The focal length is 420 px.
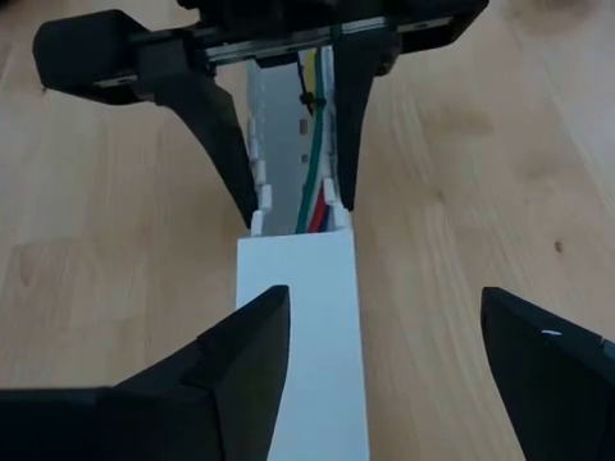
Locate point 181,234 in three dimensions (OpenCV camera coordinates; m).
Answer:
(-0.075, 0.003, 0.258)

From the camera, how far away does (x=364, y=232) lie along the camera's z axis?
24.0cm

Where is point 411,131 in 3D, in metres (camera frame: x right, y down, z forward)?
(0.069, -0.065, 0.269)

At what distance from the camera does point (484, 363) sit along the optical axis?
196 mm

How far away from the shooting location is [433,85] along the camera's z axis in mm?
284

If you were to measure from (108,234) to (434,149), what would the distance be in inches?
8.26

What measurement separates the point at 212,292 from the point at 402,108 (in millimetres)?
171

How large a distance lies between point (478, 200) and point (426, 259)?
0.05 meters

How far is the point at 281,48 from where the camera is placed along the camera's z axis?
0.19m

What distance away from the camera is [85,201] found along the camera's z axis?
281mm

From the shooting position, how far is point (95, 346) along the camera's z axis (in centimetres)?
23.3

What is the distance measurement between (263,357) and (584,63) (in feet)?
1.02

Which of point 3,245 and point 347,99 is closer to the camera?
point 347,99

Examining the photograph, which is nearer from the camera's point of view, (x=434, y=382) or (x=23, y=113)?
(x=434, y=382)

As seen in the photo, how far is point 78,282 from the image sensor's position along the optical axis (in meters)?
0.25

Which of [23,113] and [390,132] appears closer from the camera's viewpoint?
[390,132]

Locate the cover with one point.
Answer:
[306, 333]

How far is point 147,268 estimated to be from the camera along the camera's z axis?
0.822ft
